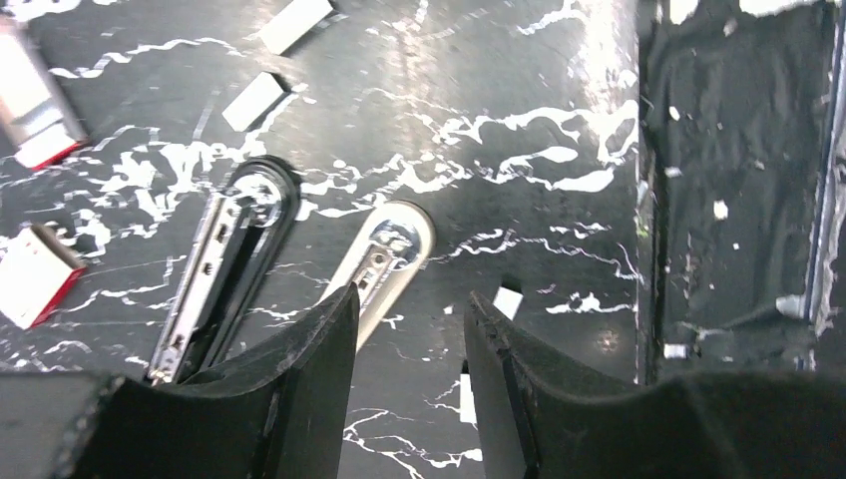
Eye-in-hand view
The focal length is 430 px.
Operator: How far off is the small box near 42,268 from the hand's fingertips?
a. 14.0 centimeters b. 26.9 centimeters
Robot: b
